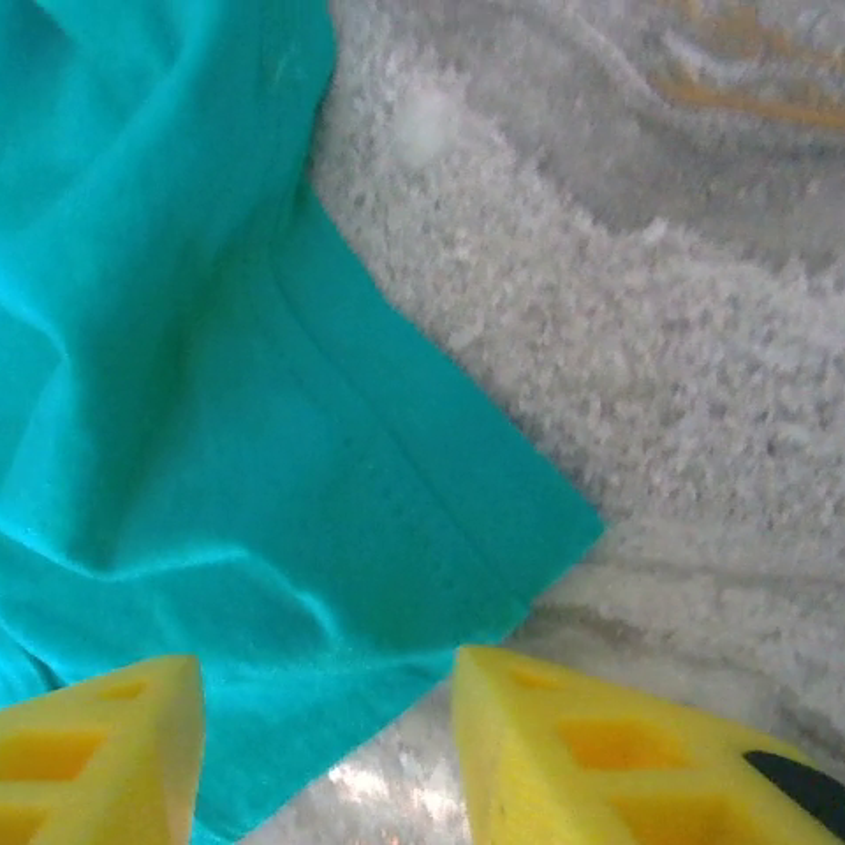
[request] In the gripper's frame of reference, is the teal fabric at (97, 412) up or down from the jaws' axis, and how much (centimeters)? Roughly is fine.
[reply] Up by 3 centimeters
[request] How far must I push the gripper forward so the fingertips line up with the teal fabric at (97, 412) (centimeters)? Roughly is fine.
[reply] 2 centimeters
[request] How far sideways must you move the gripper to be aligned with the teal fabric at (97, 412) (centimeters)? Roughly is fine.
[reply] Left by 3 centimeters
